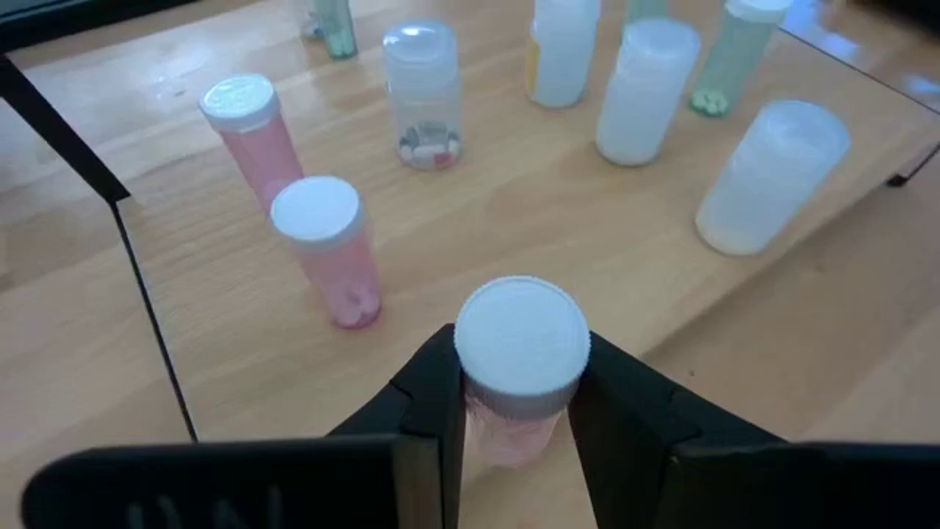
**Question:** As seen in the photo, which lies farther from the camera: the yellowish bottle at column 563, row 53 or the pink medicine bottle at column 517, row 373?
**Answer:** The yellowish bottle.

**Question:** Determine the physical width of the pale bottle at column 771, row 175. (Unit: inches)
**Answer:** About 1.3 in.

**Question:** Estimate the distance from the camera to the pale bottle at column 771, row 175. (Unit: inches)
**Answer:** About 7.2 in.

